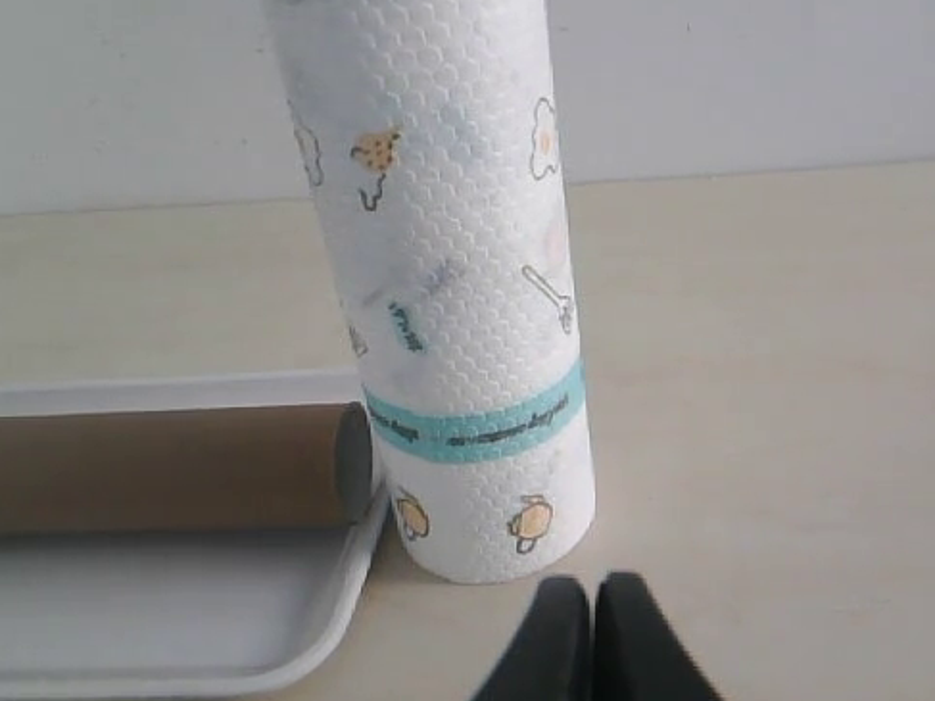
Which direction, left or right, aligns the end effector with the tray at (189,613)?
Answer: left
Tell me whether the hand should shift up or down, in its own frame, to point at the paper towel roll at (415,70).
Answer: up
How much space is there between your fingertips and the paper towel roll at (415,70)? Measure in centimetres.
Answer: approx. 18.8 centimetres
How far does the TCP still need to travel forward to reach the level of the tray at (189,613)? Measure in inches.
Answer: approx. 8.4 inches
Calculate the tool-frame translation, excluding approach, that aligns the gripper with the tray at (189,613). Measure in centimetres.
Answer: left 15.4 centimetres and down 13.5 centimetres
